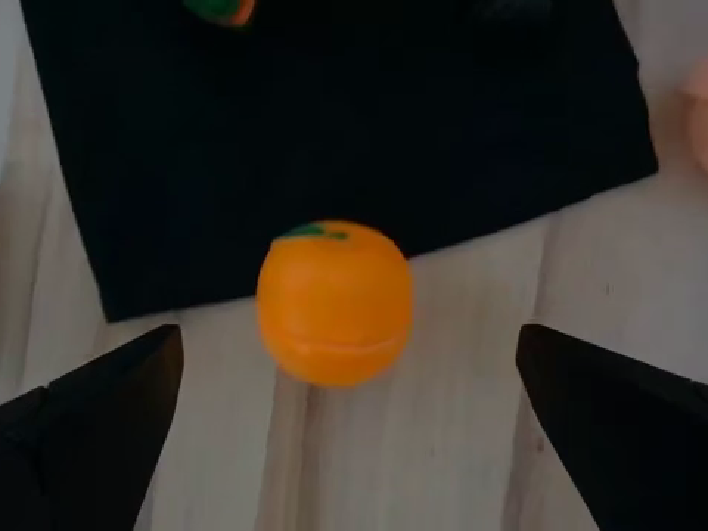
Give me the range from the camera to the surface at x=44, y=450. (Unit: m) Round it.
Maybe 0.06 meters.
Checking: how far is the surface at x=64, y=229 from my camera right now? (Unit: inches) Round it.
8 inches, roughly.
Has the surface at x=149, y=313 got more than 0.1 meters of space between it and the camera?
Yep
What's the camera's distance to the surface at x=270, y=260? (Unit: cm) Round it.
About 15 centimeters from the camera.
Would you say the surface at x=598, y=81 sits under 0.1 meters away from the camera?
Nope
